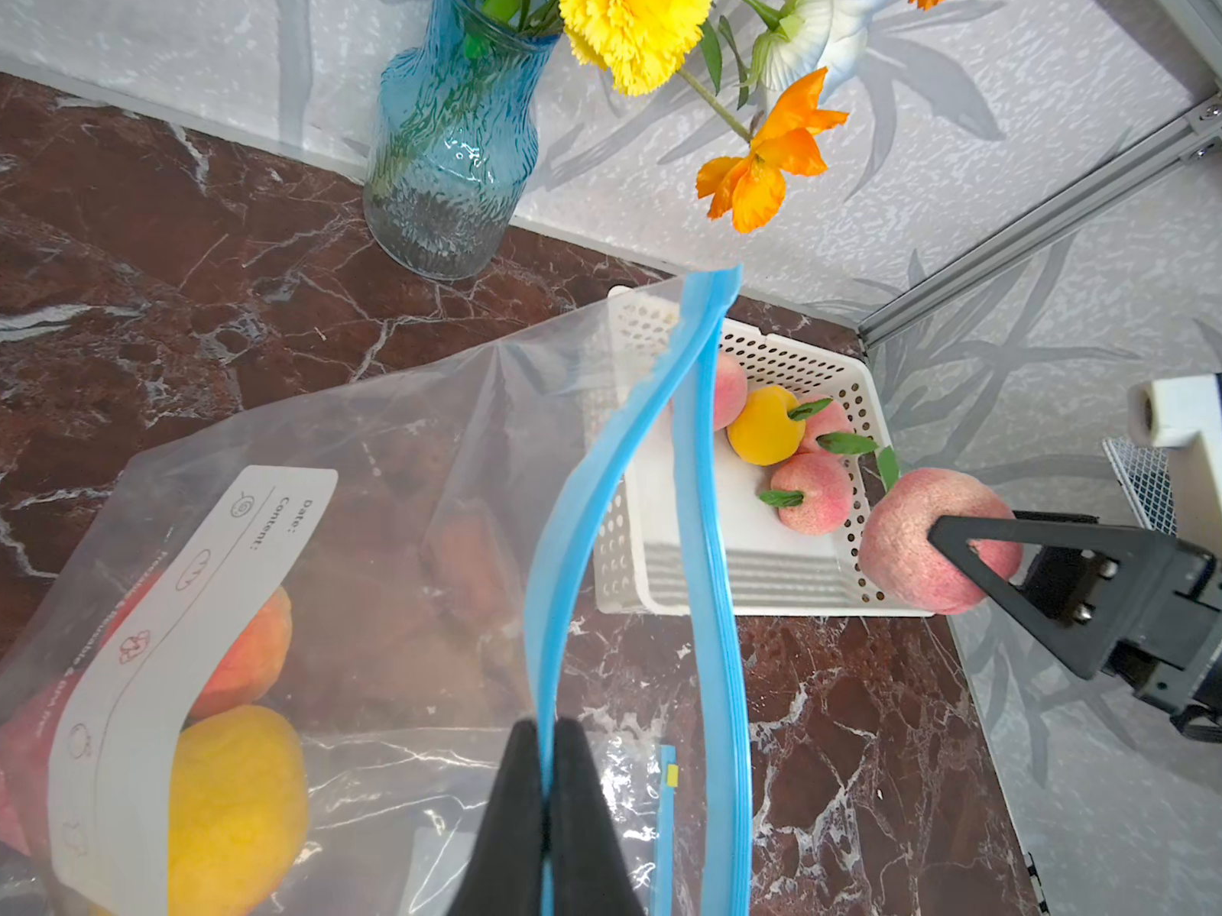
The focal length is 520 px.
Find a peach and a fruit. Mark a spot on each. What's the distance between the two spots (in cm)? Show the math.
Peach: pixel (737, 402), depth ≈ 49.8 cm
Fruit: pixel (814, 474), depth ≈ 50.7 cm
Difference across the image ≈ 10.3 cm
Depth difference = 50.7 - 49.8 = 0.9 cm
Total distance = sqrt(difference across the image^2 + depth difference^2) = sqrt(10.3^2 + 0.9^2) = 10.3 cm
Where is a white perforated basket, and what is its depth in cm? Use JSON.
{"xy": [793, 574], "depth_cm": 52.9}
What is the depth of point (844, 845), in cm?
44.7
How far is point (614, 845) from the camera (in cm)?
6.7
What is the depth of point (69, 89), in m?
0.38
